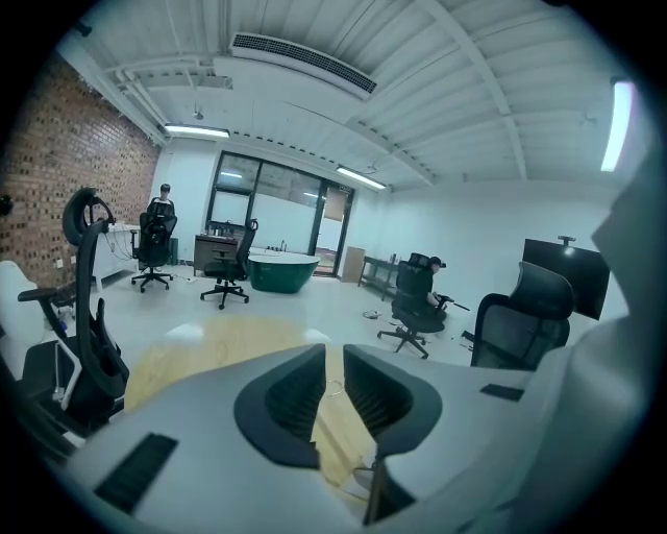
[request] Can you see whether the spot at pixel x=371, y=294 or the spot at pixel x=462, y=216 is farther from the camera?
[reply] the spot at pixel x=371, y=294
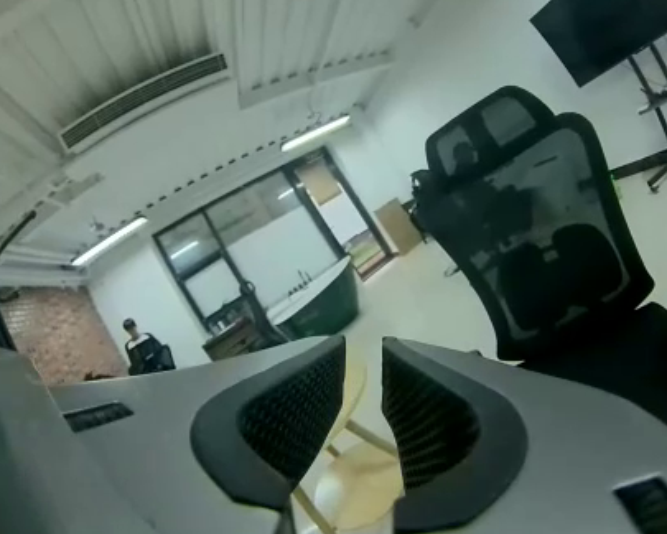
[request] Can you see whether the spot at pixel x=361, y=150 or the spot at pixel x=397, y=0 is farther from the camera?
[reply] the spot at pixel x=361, y=150
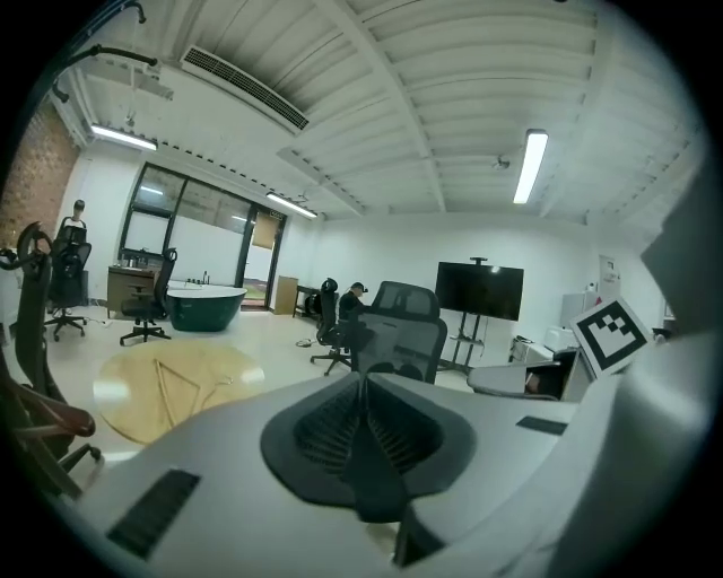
[request] Can you see whether the spot at pixel x=331, y=365 or the spot at pixel x=364, y=265 is farther from the camera?
[reply] the spot at pixel x=364, y=265
